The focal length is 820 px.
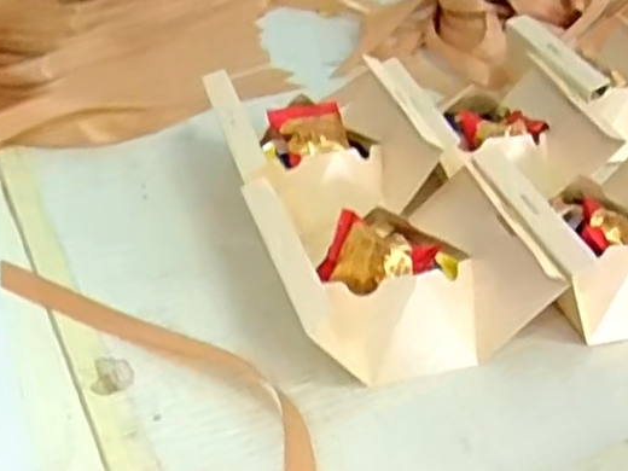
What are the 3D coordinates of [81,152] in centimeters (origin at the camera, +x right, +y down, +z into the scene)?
(-17.7, -6.3, 61.9)

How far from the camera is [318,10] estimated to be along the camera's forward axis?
2.749 ft

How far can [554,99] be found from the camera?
63.8 cm

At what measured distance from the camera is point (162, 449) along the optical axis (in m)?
0.425

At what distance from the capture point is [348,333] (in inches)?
18.77

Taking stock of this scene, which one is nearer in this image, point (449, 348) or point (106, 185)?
point (449, 348)

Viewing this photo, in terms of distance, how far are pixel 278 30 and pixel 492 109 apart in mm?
250

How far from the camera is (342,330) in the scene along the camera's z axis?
47.7 cm

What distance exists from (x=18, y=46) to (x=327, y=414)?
1.507 ft

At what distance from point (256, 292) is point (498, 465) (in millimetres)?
174

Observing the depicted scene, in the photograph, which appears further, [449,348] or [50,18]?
[50,18]

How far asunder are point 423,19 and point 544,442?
0.489m

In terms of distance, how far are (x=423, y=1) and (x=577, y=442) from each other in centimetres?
51.2

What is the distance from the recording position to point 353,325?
0.477m

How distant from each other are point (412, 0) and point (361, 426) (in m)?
0.522

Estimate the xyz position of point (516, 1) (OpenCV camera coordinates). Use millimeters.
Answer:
(197, -228, 805)

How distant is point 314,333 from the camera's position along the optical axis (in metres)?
0.434

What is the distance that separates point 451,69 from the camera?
754mm

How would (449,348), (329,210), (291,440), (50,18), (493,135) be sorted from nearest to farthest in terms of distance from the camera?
(291,440) → (449,348) → (329,210) → (493,135) → (50,18)

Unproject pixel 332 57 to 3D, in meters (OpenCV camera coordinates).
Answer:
(0.017, -0.166, 0.766)

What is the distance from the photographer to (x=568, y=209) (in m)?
0.563

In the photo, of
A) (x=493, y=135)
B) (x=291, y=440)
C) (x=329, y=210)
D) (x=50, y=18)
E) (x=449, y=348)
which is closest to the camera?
(x=291, y=440)

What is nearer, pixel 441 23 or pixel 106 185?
pixel 106 185
